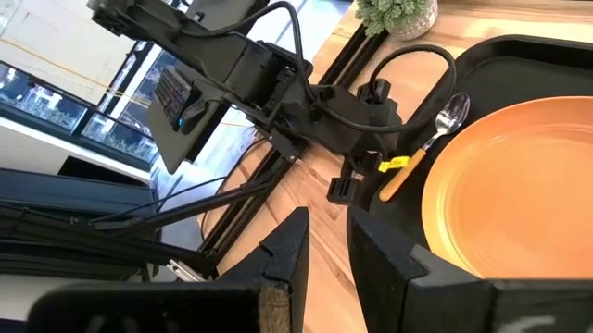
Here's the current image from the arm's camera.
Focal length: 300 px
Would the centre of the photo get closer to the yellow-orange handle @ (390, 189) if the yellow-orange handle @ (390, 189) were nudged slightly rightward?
No.
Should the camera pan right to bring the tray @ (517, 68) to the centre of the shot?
Yes.
